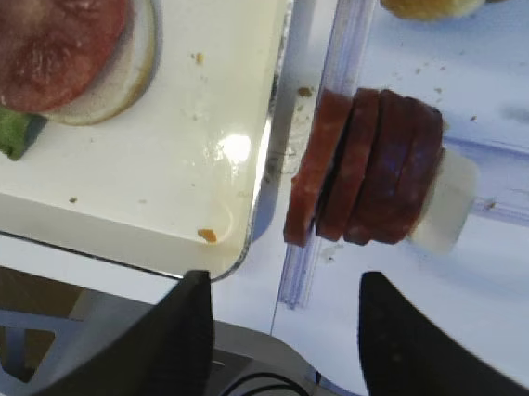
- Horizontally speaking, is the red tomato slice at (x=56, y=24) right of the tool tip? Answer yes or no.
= No.
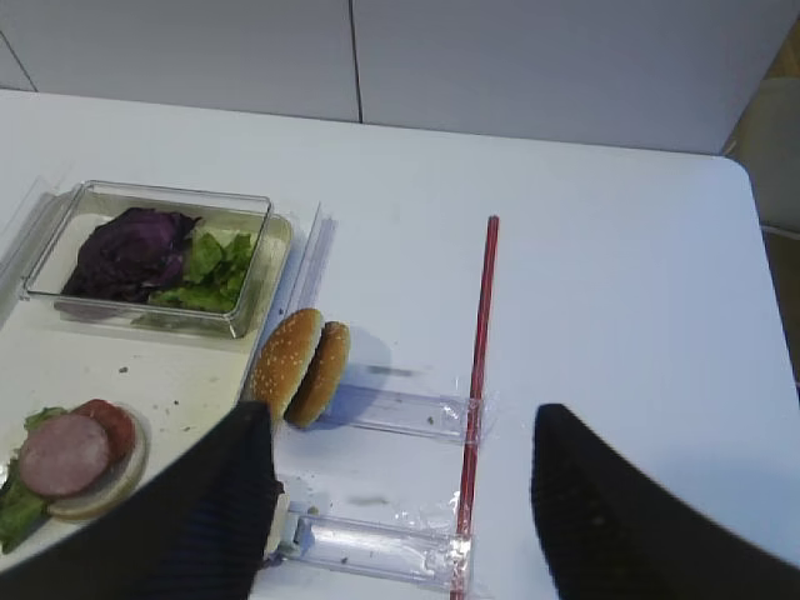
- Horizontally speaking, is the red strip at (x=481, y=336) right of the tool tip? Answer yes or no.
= Yes.
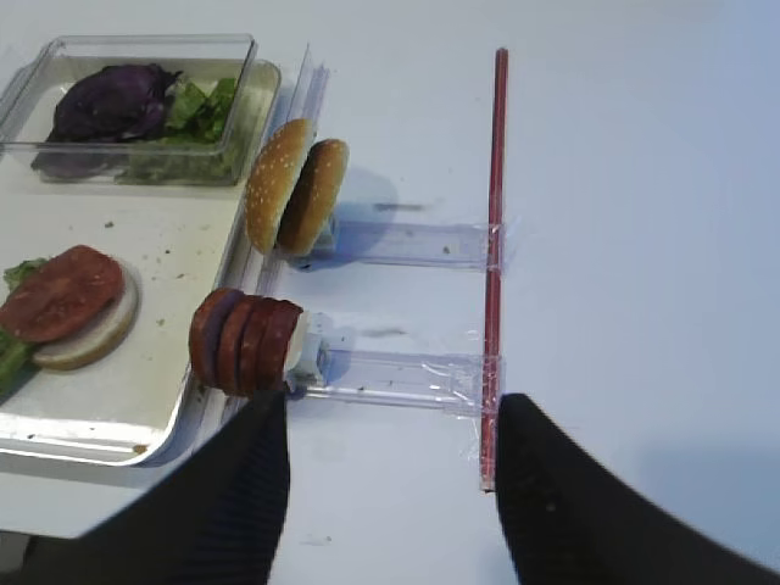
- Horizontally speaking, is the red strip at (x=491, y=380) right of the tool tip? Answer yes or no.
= Yes.
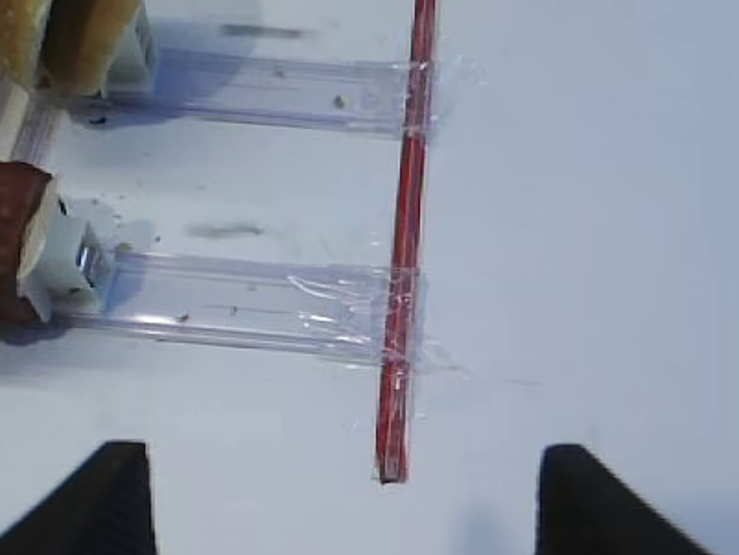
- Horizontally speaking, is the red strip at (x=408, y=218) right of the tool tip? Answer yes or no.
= Yes.
